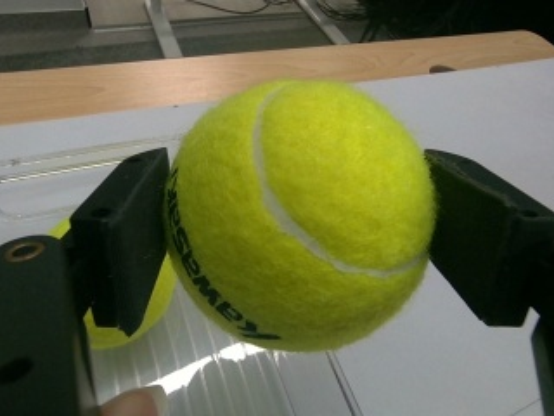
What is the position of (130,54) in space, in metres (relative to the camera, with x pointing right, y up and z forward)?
(-0.588, 0.615, 1.489)

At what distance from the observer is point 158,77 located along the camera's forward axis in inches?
14.97

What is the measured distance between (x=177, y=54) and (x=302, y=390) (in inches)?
59.41

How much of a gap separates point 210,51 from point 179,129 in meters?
1.419

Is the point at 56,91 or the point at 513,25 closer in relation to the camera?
the point at 56,91

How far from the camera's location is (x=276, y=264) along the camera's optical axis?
0.078 m

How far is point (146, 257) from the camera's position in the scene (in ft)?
0.297

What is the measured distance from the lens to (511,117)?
0.404 m

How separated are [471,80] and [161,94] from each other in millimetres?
348

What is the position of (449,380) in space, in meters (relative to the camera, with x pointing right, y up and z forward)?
(0.100, -0.100, 0.219)

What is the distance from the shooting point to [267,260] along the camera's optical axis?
0.078 metres

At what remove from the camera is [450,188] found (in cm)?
9.6

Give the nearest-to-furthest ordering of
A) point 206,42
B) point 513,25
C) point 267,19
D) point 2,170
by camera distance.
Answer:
point 2,170 → point 513,25 → point 206,42 → point 267,19

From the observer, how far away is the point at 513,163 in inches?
13.96

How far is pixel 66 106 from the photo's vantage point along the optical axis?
335 millimetres

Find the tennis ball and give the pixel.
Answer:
(302, 212)

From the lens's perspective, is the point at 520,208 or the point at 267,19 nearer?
the point at 520,208

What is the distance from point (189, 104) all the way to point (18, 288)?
28.9cm
